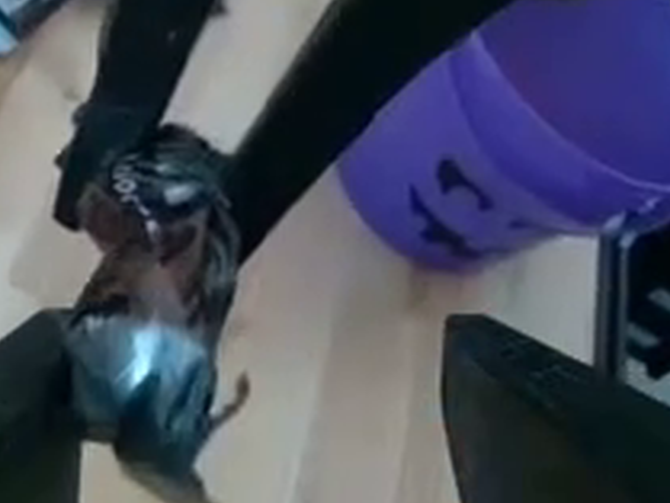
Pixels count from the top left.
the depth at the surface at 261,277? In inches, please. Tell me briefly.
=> From the lens, the surface at 261,277 is about 17.3 inches away.
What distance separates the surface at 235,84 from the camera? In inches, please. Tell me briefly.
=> Relative to the camera, the surface at 235,84 sits at a depth of 18.9 inches.
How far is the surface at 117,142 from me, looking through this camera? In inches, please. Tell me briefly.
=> The distance between the lens and the surface at 117,142 is 4.8 inches.
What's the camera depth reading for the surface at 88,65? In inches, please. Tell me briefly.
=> The distance from the camera to the surface at 88,65 is 17.1 inches.
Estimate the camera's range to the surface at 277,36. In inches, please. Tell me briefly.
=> The distance between the lens and the surface at 277,36 is 20.0 inches.
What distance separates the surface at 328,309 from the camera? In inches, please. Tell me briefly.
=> Relative to the camera, the surface at 328,309 sits at a depth of 17.8 inches.
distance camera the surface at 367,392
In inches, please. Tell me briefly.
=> From the viewpoint of this photo, the surface at 367,392 is 17.5 inches away.
